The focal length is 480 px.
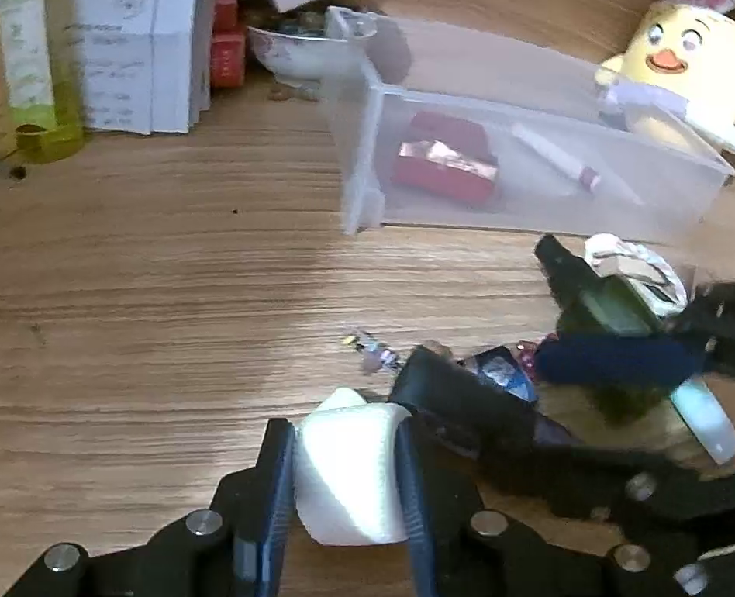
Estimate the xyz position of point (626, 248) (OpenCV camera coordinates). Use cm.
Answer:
(14.4, -2.8, 23.5)

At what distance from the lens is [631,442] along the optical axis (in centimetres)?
17.2

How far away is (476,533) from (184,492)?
3.89 inches

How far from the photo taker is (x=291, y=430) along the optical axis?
113mm

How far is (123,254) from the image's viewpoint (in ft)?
0.658

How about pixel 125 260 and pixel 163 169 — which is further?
pixel 163 169

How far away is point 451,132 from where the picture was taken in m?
0.203

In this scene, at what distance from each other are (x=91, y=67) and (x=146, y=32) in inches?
1.83

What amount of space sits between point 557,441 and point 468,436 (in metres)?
0.032

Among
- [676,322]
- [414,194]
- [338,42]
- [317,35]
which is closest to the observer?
[676,322]

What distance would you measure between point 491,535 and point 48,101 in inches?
11.90

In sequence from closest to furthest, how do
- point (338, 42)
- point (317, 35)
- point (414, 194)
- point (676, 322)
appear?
point (676, 322)
point (414, 194)
point (338, 42)
point (317, 35)

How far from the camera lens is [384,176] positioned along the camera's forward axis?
21.6 centimetres

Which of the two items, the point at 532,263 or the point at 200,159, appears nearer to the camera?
the point at 532,263

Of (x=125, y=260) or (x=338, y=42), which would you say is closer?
(x=125, y=260)

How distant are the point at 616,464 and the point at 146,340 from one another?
16.5cm

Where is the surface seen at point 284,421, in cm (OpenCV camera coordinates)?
(-2.0, 3.1, 11.5)

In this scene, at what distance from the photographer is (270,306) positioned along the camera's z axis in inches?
7.63

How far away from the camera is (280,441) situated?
10.6 cm

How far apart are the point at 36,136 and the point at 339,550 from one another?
0.931 feet

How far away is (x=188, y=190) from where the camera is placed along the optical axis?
0.242 metres

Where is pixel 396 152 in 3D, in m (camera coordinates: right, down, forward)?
(0.013, -0.066, 0.207)

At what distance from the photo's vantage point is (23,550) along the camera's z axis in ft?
0.343
